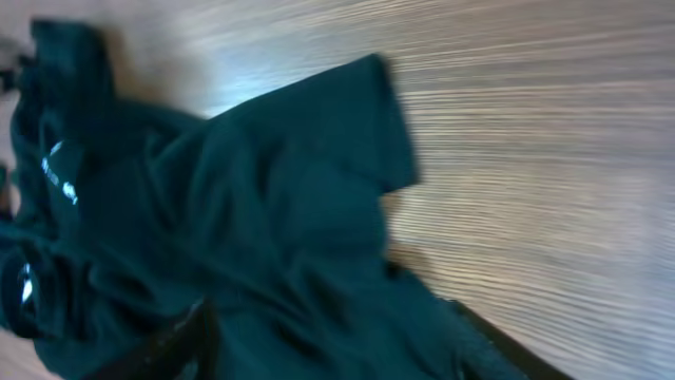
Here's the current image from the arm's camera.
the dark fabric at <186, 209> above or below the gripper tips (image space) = above
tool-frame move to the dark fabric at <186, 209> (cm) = 13.2 to the left; 7.1 down; 19.4 forward
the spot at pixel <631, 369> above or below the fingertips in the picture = below
